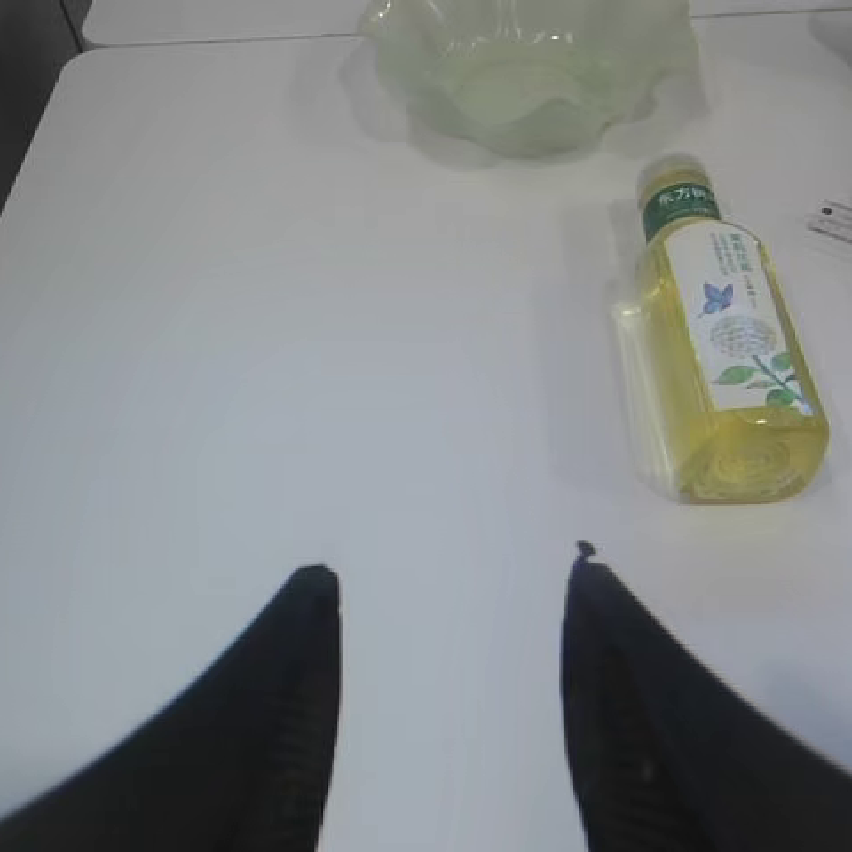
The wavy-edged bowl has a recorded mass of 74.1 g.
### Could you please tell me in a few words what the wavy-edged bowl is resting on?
On a white tabletop

### The yellow bottle located at <723, 339> width (centimeters)?
To fit around the yellow bottle located at <723, 339>, the fingers should spread 6.3 centimetres.

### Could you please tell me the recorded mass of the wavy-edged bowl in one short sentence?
The recorded mass of the wavy-edged bowl is 74.1 g.

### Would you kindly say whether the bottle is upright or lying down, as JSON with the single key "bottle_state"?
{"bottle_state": "lying down"}

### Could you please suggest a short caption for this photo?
Yellow drink and wavy bowl on white surface

